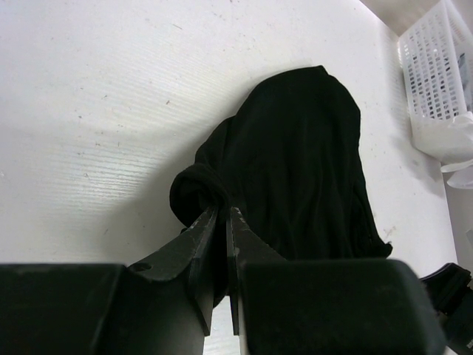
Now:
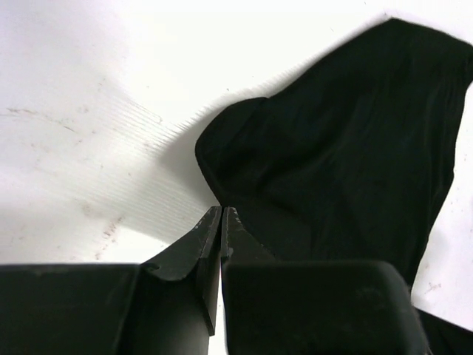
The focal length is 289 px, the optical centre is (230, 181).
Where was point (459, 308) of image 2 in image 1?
[421, 241]
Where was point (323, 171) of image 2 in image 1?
[224, 163]
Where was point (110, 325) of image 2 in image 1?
on the gripper
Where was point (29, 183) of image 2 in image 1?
out of view
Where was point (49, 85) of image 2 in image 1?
out of view
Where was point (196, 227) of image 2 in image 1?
on the gripper
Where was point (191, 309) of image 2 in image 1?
on the gripper
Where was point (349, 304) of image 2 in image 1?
on the gripper
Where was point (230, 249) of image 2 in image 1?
on the gripper
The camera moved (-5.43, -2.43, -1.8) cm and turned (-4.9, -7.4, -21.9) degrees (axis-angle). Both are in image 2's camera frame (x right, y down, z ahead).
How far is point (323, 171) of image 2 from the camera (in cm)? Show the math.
Match in image 1: (224, 163)
Lens distortion: small
Corrected for the turn = (224, 163) rotated by (4.9, 7.4, 21.9) degrees = (273, 145)
Disparity in x = 273 − 323 = -50 px
Pixels from centre = 273 − 230 = 43 px
Depth = (focal length × move right − pixels from centre × move ahead) ÷ disparity = (289 × (-5.43) − 43 × (-1.8)) ÷ (-50) = (-1569.27 − (-77.4)) ÷ (-50) = -1491.87 ÷ (-50) = 29.8 cm
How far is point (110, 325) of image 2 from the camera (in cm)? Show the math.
Match in image 1: it moves with the camera, so can't triangulate
Estimated depth ≈ 2.9 cm
